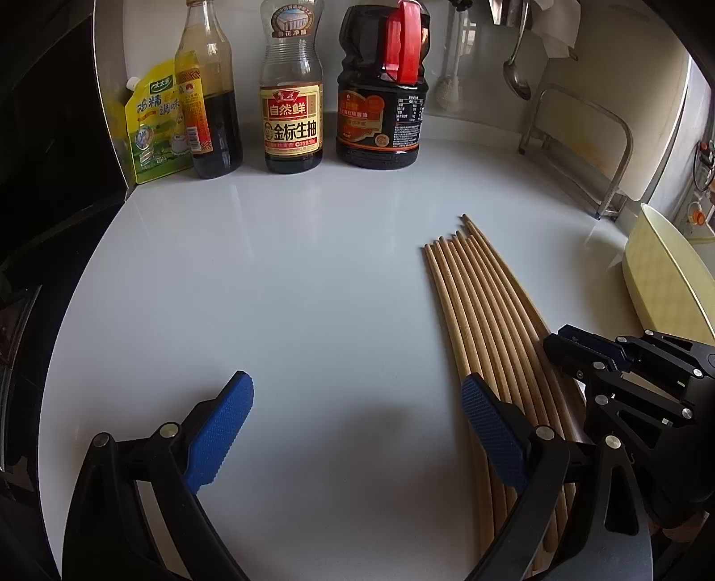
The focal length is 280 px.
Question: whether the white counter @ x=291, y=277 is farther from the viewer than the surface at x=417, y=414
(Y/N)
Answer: Y

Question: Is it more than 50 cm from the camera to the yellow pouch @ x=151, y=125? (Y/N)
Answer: N

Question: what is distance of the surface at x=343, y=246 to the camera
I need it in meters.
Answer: Roughly 0.196 m.

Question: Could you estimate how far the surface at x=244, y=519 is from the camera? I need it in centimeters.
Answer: 8.6 cm, roughly.

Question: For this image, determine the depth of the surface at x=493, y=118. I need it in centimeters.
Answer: Maybe 36.1 cm.

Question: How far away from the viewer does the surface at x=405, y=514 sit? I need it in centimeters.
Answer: Somewhere near 9.3 cm.

